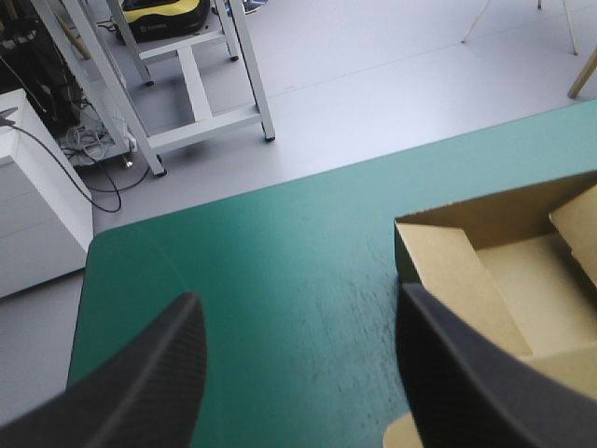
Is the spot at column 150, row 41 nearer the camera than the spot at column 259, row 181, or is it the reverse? the spot at column 259, row 181
